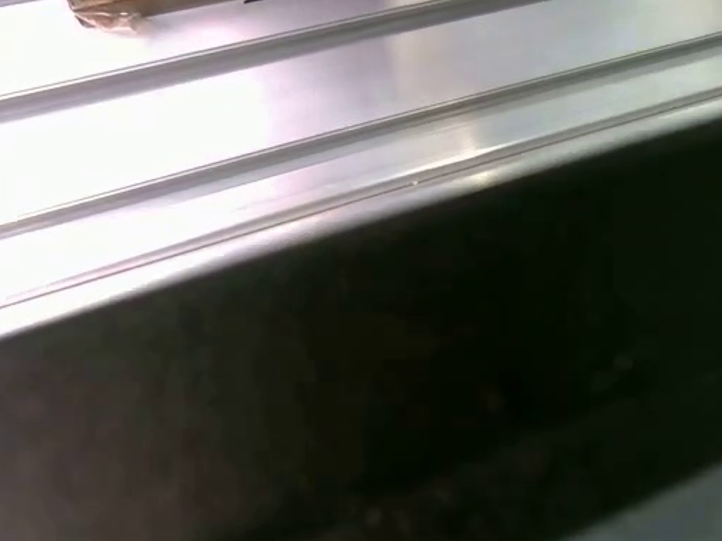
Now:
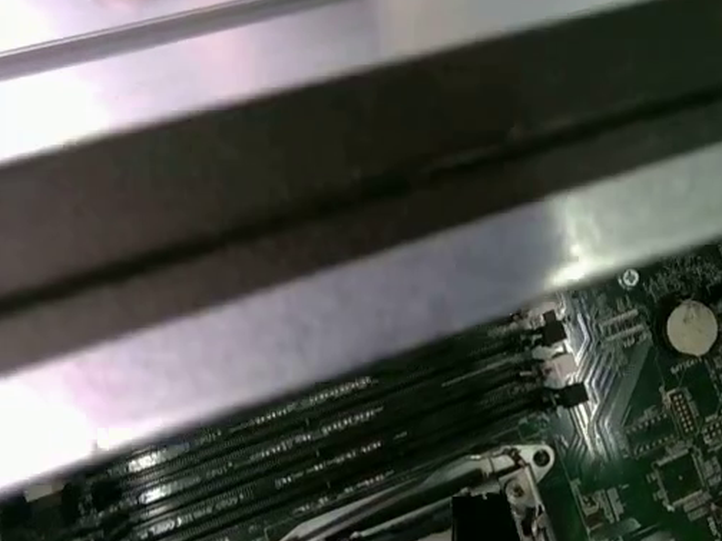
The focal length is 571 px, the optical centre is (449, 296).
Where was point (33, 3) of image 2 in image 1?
[33, 44]
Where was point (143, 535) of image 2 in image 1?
out of view
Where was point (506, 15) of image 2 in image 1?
[524, 54]
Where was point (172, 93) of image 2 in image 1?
[177, 136]
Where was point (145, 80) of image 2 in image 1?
[148, 122]
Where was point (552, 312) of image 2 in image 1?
hidden
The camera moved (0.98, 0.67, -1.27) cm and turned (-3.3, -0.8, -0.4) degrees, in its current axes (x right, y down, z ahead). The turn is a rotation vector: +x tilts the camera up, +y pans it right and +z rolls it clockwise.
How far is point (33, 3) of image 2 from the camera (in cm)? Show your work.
Match in image 1: (33, 44)
Lens distortion: small
Corrected for the turn = (33, 44) rotated by (3.3, 0.8, 0.4) degrees = (36, 3)
Disparity in x = 36 - 33 = 3 px, too small to triangulate
Depth ≈ 19.5 cm
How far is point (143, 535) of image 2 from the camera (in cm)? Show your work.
Match in image 1: out of view, so can't triangulate
Depth ≈ 16.5 cm
